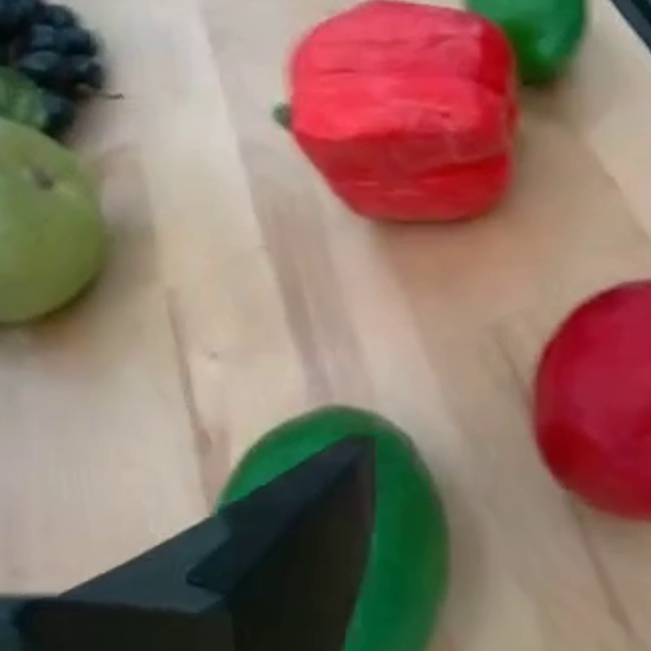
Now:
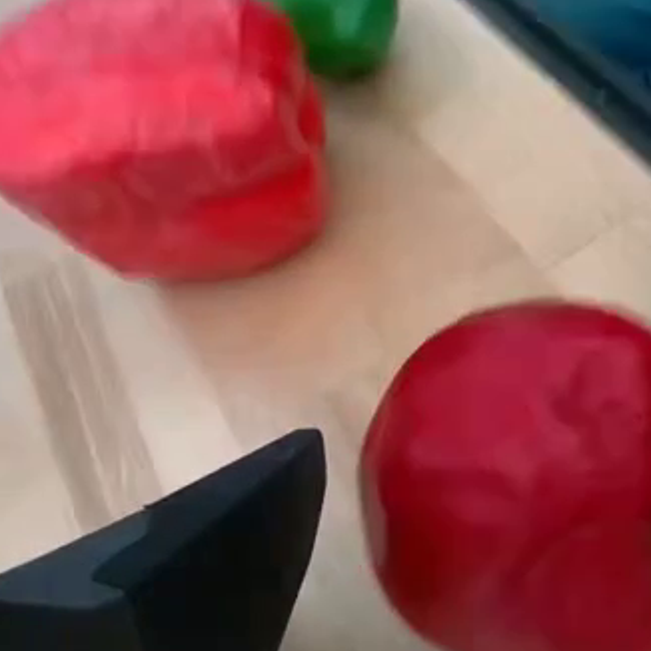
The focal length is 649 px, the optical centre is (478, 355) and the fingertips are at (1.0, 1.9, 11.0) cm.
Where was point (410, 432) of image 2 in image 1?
[580, 355]
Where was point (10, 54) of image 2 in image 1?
[325, 50]
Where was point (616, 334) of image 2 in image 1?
out of view
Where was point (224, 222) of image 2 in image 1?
[441, 187]
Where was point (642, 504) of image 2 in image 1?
out of view
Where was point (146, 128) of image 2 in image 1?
[413, 117]
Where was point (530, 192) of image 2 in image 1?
out of view
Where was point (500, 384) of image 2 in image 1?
[640, 332]
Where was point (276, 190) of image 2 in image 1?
[482, 170]
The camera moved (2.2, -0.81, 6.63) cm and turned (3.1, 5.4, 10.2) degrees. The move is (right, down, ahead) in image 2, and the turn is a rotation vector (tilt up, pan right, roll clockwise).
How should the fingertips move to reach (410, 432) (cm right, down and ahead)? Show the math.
In image 1: (580, 355)
Lens distortion: small
Corrected for the turn = (580, 355) rotated by (-3.1, -5.4, -10.2) degrees = (520, 377)
Parallax in x = 520 - 410 = 110 px
Pixels from centre = 520 - 478 = 42 px
Depth = (focal length · move right - pixels from centre · move ahead) / parallax = (649 · 2.2 - 42 · 6.63) / 110 = (1427.8 - 278.46) / 110 = 1149.34 / 110 = 10.4 cm
Right of the camera = (x - centre x) · depth / focal length = (410 - 478) · 10.4 / 649 = -1.1 cm
Down from the camera = (y - centre y) · depth / focal length = (432 - 355) · 10.4 / 649 = 1.2 cm
From the fingertips = (right, down, depth) - fingertips = (-1.1, 1.2, 10.4) - (1.0, 1.9, 11.0) = (-2.1, -0.7, -0.6) cm
Would the fingertips close on that exact spot? maybe
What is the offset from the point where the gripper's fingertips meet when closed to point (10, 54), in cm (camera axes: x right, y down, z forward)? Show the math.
In image 1: (325, 50)
Lens distortion: small
Corrected for the turn = (325, 50) rotated by (-3.1, -5.4, -10.2) degrees = (214, 120)
Parallax in x = 214 - 10 = 204 px
Pixels from centre = 214 - 478 = -264 px
Depth = (focal length · move right - pixels from centre · move ahead) / parallax = (649 · 2.2 - (-264) · 6.63) / 204 = (1427.8 - (-1750.32)) / 204 = 3178.12 / 204 = 15.6 cm
Right of the camera ≈ -11.4 cm
Down from the camera ≈ -7.4 cm
From the fingertips = (right, down, depth) - fingertips = (-11.4, -7.4, 15.6) - (1.0, 1.9, 11.0) = (-12.4, -9.3, 4.6) cm
Would the fingertips close on that exact spot? no
